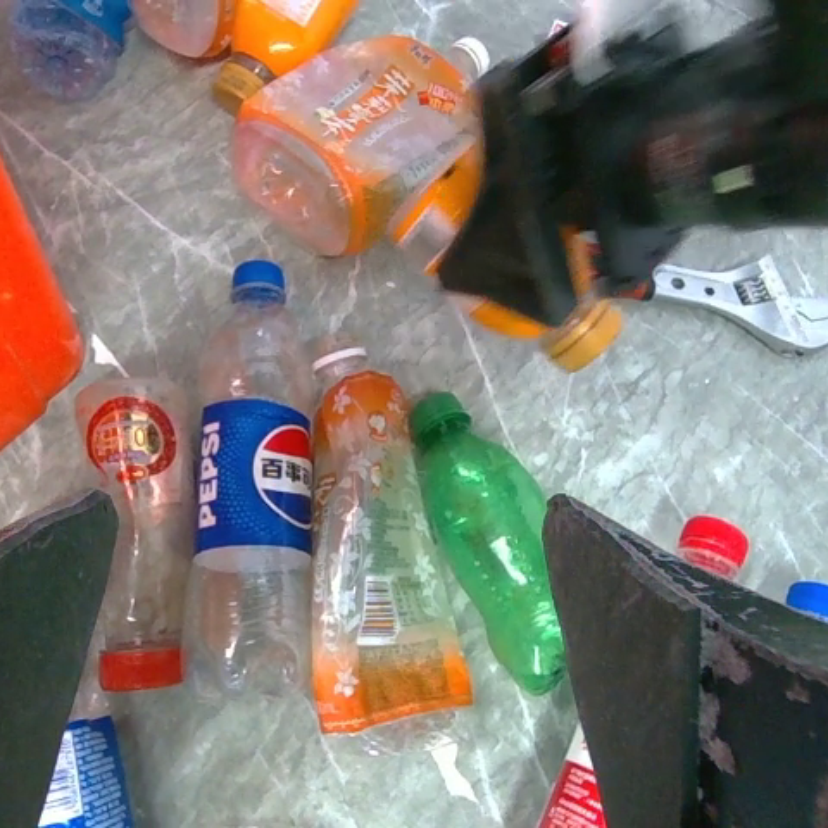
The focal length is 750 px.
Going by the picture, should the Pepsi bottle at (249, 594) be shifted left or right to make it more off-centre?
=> left
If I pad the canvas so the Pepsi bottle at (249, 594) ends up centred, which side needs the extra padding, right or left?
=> left
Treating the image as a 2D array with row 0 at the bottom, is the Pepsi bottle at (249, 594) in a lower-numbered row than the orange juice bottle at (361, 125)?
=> yes
